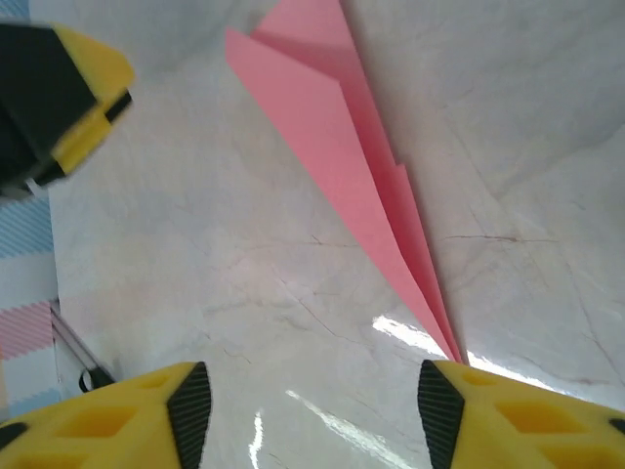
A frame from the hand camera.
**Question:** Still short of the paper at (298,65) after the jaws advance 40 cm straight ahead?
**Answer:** No.

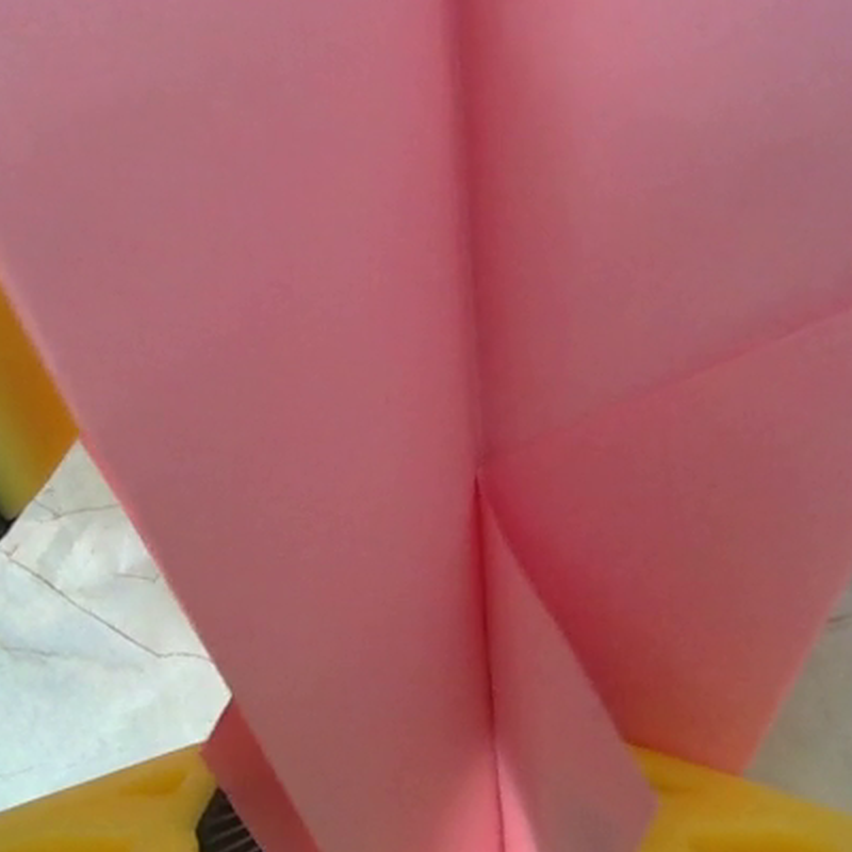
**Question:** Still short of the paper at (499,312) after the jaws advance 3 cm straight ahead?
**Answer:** No.

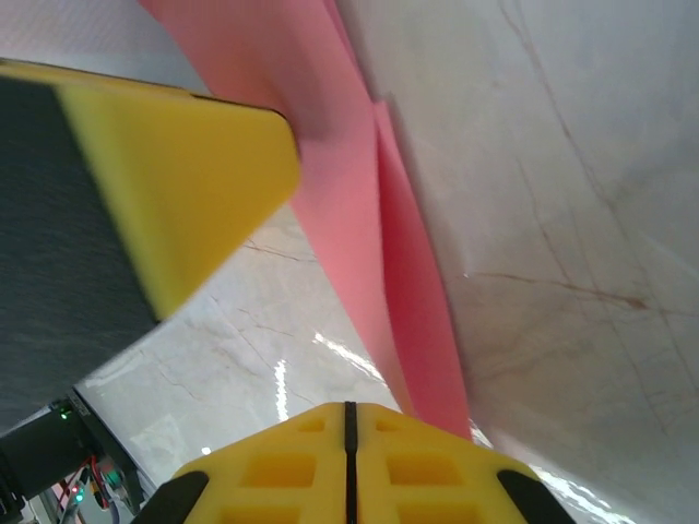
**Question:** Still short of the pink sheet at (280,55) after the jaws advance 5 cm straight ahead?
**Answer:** No.

